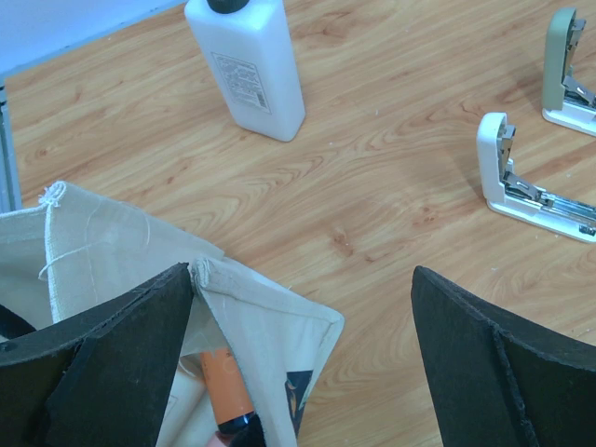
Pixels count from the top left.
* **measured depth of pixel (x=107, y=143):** 494 mm
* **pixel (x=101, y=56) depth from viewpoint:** 552 mm
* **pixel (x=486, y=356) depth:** 89 mm
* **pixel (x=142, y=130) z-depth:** 494 mm
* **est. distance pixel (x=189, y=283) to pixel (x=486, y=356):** 99 mm
